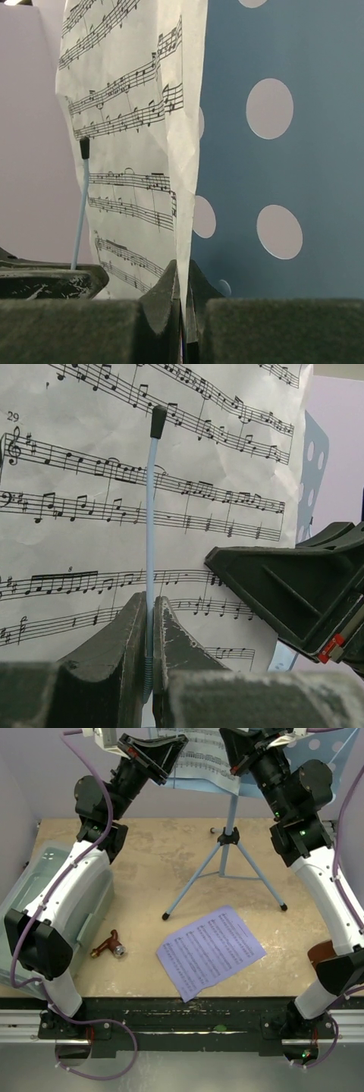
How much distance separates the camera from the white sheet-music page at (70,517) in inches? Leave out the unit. 6
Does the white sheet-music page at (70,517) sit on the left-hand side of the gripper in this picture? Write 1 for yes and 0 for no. 1
